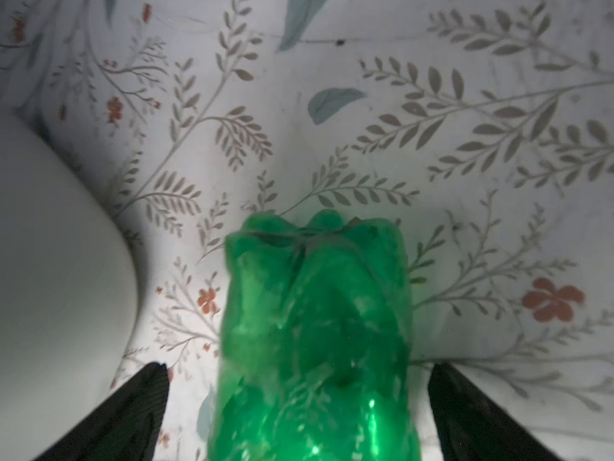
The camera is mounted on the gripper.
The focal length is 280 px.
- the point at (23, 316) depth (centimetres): 9.8
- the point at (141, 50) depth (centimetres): 14.2
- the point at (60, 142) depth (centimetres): 17.2
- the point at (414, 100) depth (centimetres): 10.0
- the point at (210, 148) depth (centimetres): 13.3
